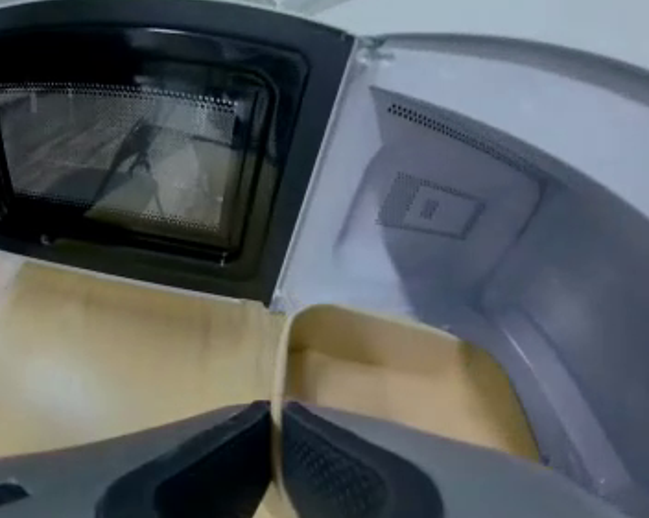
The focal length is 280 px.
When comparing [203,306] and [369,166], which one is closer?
[369,166]

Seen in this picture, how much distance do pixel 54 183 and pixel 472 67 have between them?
0.30m

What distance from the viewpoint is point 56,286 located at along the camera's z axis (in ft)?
0.66

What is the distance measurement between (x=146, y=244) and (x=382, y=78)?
0.744 ft

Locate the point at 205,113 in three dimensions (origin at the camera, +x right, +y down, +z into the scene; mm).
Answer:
(-82, -106, 174)

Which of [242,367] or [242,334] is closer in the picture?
[242,367]

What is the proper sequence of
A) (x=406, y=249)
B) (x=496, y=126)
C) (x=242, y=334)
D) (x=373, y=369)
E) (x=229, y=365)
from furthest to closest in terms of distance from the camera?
(x=406, y=249), (x=242, y=334), (x=229, y=365), (x=373, y=369), (x=496, y=126)

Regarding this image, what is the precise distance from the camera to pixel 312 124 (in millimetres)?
179

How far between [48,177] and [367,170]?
0.891 feet

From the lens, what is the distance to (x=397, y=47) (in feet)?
0.44

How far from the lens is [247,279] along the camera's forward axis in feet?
0.83

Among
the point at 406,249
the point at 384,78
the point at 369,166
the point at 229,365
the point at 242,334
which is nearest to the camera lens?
the point at 384,78

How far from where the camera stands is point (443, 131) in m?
0.20

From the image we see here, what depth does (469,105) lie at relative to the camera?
0.316 feet

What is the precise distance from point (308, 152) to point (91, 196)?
192 mm

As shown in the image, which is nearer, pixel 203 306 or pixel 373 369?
pixel 373 369

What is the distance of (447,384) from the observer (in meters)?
0.18

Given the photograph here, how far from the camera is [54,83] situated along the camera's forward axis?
12.8 centimetres

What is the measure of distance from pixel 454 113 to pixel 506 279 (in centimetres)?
30.6

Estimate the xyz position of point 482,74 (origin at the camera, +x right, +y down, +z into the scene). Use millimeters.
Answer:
(60, -67, 88)

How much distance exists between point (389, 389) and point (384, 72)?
0.20 meters

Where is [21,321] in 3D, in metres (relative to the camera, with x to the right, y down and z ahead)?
(-0.273, 0.057, 0.160)

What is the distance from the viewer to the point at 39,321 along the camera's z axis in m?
0.17
